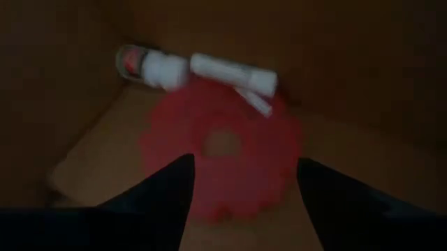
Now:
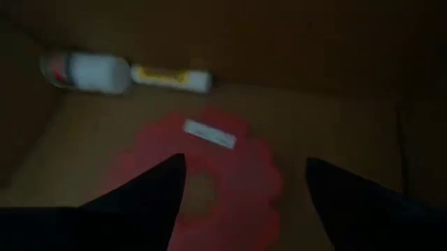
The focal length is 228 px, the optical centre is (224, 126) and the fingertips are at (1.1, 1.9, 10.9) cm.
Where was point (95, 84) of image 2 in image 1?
[161, 83]
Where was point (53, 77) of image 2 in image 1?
[124, 68]
